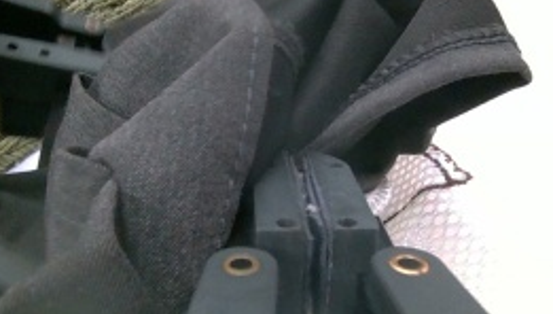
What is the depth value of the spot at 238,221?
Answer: About 9.3cm
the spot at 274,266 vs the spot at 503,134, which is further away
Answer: The spot at 503,134
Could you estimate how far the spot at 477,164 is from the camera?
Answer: About 20.2cm
